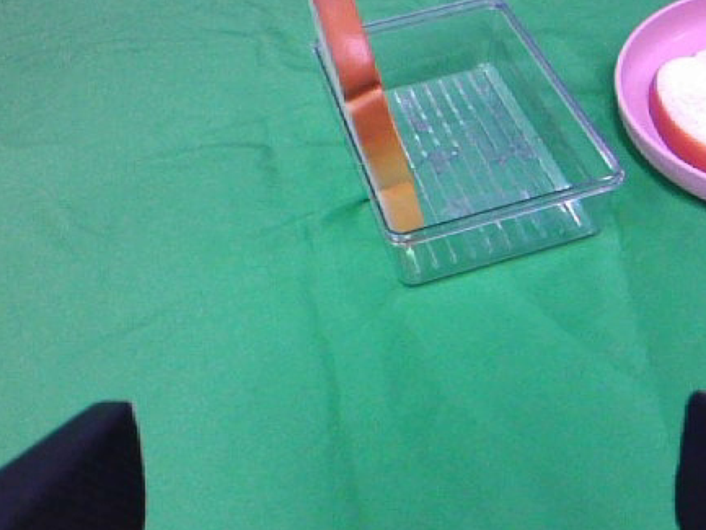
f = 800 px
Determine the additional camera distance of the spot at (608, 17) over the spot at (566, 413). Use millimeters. 197 millimetres
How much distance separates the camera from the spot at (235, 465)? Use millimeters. 394 millimetres
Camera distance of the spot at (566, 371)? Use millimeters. 404 millimetres
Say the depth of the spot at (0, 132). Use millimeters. 579 millimetres
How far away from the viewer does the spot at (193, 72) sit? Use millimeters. 600 millimetres
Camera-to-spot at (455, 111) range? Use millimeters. 538 millimetres
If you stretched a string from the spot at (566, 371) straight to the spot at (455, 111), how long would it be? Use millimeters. 211 millimetres
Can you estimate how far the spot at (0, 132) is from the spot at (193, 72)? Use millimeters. 137 millimetres
